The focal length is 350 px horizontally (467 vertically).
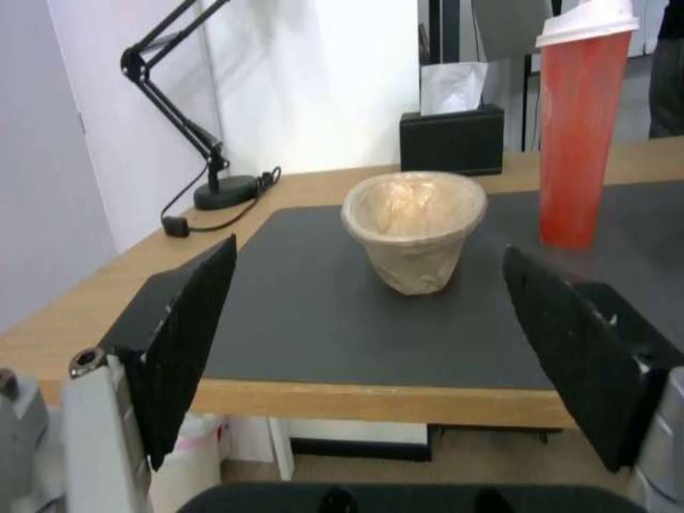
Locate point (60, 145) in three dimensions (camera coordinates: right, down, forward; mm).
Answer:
(-731, -217, 888)

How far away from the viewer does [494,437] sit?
3.805 feet

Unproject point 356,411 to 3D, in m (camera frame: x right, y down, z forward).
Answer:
(0.013, 0.095, 0.284)

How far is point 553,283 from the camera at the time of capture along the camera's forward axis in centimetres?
10.0

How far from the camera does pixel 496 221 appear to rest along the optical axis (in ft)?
1.628

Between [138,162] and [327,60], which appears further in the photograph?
[138,162]

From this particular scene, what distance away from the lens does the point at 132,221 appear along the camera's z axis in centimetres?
102.0

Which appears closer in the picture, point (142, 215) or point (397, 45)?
point (397, 45)

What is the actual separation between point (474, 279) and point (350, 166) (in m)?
0.565

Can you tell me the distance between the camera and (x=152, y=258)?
55.6 centimetres

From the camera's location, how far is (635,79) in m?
2.158

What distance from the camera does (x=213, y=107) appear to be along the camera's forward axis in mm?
899

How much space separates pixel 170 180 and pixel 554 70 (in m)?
0.929

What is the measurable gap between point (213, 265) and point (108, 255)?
44.44 inches

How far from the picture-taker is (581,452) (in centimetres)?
106.8

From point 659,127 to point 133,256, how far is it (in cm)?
147.3

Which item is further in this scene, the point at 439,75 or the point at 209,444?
the point at 209,444
